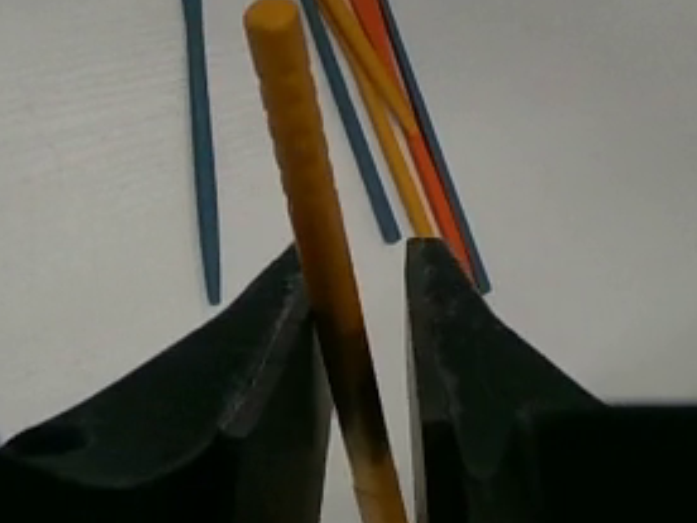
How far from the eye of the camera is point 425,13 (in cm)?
45.9

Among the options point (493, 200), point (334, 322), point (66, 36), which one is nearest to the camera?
point (334, 322)

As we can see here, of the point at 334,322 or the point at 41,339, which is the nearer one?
the point at 334,322

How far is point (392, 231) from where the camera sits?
1.478 ft

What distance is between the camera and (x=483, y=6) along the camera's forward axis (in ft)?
1.56

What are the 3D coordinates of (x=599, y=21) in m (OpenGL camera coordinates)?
(0.136, 0.129, -0.515)

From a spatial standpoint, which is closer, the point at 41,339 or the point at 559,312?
the point at 41,339

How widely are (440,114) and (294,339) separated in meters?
0.37

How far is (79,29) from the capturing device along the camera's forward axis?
1.246 ft

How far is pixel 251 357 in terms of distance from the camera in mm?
98

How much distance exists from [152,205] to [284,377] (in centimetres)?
31.3

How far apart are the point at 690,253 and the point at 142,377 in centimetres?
50.7

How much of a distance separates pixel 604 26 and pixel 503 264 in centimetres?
14.5

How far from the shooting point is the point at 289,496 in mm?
100

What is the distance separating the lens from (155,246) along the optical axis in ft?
1.31

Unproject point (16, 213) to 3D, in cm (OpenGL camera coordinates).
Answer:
(-12.2, 1.8, -37.2)

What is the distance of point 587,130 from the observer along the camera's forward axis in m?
0.51

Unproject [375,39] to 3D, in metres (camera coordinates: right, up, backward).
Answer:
(0.012, 0.101, -0.442)

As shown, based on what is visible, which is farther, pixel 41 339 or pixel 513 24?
pixel 513 24

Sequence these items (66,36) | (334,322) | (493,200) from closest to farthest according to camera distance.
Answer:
(334,322), (66,36), (493,200)

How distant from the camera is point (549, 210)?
1.641 feet

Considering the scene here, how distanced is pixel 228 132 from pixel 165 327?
0.08 metres

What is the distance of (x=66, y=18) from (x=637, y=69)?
309 millimetres
